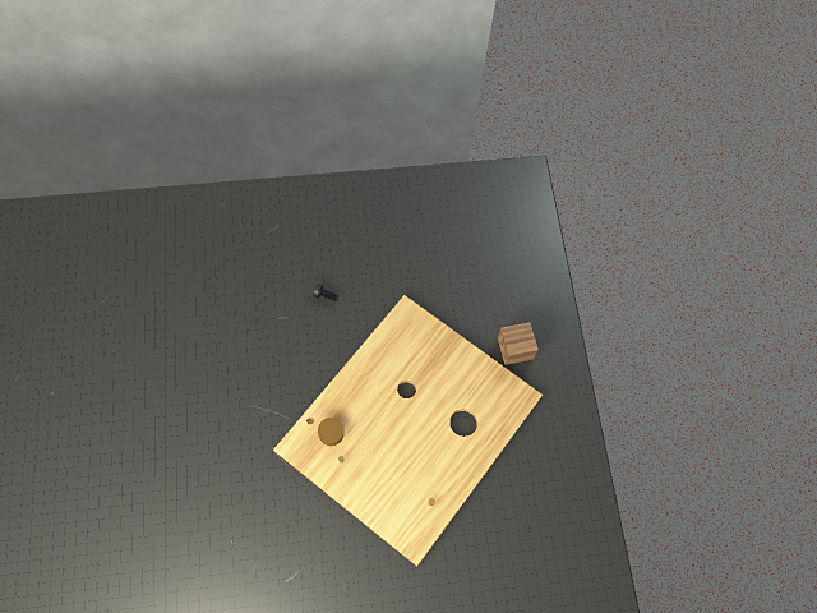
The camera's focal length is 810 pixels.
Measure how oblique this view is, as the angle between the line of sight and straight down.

22 degrees

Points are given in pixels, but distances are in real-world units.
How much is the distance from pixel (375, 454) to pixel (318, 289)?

7.4 inches

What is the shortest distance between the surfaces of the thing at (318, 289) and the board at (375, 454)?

2.1 inches

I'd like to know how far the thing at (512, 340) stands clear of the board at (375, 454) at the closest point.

0.2 inches

